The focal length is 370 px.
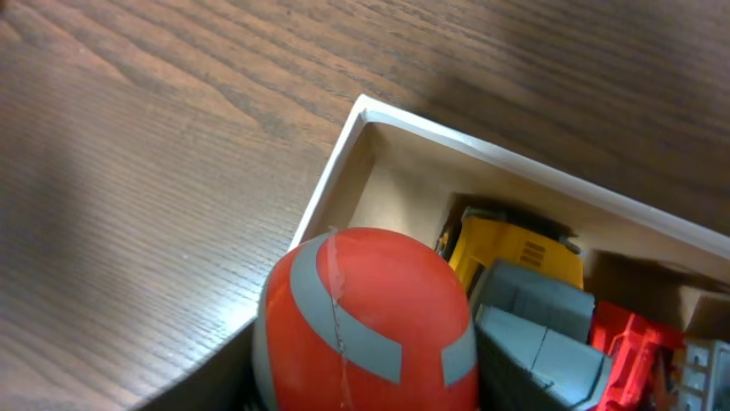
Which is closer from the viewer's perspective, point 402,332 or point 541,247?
point 402,332

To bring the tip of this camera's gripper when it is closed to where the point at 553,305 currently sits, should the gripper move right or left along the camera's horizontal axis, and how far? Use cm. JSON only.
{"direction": "right", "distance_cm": 6.5}

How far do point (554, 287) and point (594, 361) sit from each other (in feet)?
0.08

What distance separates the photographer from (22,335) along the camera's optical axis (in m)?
0.21

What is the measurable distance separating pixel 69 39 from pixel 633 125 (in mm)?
325

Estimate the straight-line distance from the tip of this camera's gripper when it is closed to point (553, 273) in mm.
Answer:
90

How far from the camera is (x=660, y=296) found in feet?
0.62

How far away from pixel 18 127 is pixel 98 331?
0.13 meters

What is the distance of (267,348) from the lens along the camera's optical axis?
0.213ft

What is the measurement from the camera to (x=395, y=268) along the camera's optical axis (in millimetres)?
71

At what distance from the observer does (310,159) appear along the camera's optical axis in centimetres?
20.6

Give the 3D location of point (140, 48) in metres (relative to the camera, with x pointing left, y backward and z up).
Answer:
(0.130, -0.216, 0.091)

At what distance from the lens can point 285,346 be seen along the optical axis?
0.06 meters

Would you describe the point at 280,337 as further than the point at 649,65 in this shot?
No

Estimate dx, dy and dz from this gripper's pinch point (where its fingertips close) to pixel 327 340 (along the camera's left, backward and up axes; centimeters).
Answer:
(0.5, 3.3, 1.2)

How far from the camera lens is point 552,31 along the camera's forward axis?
19.9cm

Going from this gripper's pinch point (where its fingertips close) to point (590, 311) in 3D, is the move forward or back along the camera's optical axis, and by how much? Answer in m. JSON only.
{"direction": "forward", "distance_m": 0.030}

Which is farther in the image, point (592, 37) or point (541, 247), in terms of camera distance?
point (592, 37)

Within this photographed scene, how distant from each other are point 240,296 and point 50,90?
168 millimetres

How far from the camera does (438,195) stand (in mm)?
200

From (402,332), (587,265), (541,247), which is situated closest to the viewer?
(402,332)

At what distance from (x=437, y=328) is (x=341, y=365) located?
0.72 inches

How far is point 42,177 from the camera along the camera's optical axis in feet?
0.71

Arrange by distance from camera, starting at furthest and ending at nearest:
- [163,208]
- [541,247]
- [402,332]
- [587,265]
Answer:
[163,208] > [587,265] > [541,247] > [402,332]

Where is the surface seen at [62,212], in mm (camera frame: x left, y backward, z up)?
(176, -215, -5)

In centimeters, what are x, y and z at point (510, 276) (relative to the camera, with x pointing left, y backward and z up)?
(-5.2, -13.0, -2.6)

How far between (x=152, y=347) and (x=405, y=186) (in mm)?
169
